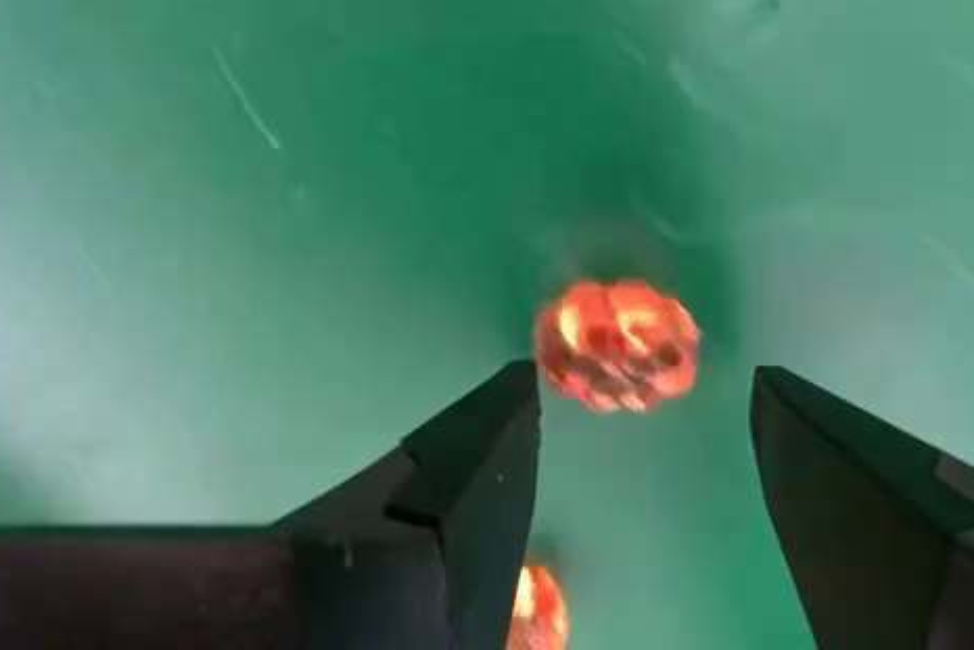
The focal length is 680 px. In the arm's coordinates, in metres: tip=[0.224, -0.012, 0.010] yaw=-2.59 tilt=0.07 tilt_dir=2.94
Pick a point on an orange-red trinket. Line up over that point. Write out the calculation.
Orange-red trinket: pixel (621, 341)
Where the gripper would land: (651, 391)
Error right in the picture: about -0.005 m
Error up in the picture: about 0.010 m
Picture right, in the arm's axes = (cos(yaw), sin(yaw)) = (cos(-2.59), sin(-2.59)) = (-0.852, -0.524)
Picture up, in the arm's axes = (-sin(yaw), cos(yaw)) = (0.524, -0.852)
Move = error right * picture right + error up * picture up = -0.005 * (-0.852, -0.524) + 0.010 * (0.524, -0.852) = (0.010, -0.006) m
Target = tip + move = (0.224, -0.012) + (0.010, -0.006) = (0.234, -0.018) m
Length of the move = sqrt(0.010^2 + (-0.006)^2) = 0.012 m
Already lined up (within 0.02 m)? 0.012 < 0.02, so yes
